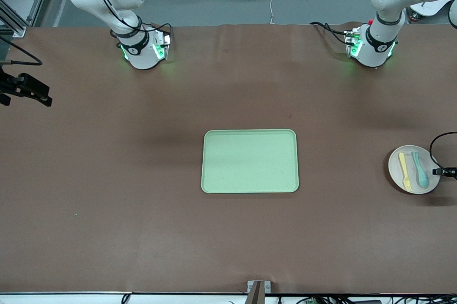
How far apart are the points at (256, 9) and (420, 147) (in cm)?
200.5
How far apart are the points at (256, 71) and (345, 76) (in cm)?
40.6
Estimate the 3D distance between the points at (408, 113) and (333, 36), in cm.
50.7
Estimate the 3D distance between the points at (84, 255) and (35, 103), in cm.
73.6
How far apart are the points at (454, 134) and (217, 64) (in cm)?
106.8
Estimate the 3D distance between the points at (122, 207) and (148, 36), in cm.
73.5
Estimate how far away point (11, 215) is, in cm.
106.4
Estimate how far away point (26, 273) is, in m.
0.99
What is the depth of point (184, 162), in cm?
114.2
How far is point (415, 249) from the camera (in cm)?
100.3
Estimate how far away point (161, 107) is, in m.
1.23
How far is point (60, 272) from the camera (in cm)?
99.6
